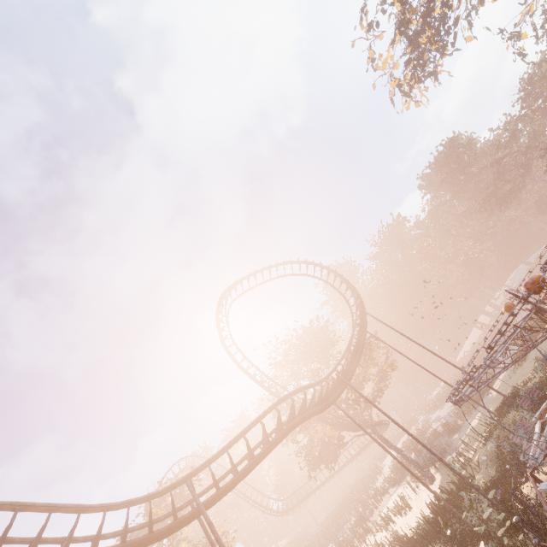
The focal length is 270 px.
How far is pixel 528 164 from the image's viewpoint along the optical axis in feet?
156

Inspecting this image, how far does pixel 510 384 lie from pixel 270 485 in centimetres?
6680

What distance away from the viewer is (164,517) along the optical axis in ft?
36.8

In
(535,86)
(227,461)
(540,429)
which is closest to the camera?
(540,429)

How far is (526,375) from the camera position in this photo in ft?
68.3

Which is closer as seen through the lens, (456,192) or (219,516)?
(219,516)

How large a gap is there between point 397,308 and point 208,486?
6104cm

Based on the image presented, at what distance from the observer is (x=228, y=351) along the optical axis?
24.8 m

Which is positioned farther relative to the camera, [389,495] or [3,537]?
[389,495]

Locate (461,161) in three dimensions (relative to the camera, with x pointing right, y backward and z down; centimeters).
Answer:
(3904, -5666, -2328)

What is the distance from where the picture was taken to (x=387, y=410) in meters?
78.5

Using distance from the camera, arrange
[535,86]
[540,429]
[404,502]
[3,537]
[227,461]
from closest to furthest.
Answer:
[3,537] → [540,429] → [404,502] → [535,86] → [227,461]

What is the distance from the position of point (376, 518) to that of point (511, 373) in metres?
20.4

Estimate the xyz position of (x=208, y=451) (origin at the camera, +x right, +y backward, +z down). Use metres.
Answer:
(-15.73, -66.69, 43.45)

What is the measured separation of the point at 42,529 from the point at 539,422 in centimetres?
1966

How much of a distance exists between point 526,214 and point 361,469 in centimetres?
7337

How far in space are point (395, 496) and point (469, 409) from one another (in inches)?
495

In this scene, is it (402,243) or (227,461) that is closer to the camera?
(227,461)

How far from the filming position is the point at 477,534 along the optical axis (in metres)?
12.9

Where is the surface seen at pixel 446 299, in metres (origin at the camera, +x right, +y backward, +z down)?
(38.17, -60.31, 5.75)

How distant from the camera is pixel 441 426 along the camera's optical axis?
1307 inches

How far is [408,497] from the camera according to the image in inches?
985

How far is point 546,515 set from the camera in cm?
1059
